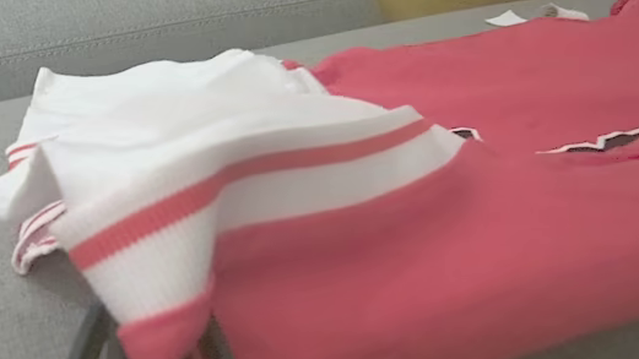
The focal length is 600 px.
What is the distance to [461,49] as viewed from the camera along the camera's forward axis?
1.230 feet

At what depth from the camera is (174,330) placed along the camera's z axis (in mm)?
80

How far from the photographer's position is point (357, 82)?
335 mm

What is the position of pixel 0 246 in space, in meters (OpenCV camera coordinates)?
(-0.121, 0.025, 0.210)

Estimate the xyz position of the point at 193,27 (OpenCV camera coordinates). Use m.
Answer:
(-0.112, -0.137, 0.545)

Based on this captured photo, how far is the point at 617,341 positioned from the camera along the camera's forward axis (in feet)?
0.710

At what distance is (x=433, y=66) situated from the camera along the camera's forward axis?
35.5 centimetres

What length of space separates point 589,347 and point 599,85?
6.93 inches

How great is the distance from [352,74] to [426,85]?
0.037 m

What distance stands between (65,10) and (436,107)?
1.135 feet

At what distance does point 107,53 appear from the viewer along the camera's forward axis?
1.655ft

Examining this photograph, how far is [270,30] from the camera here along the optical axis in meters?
0.588

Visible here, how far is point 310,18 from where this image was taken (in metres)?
0.614

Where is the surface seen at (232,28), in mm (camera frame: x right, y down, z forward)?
(-80, -138, 565)

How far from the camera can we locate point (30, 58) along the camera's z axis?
469mm
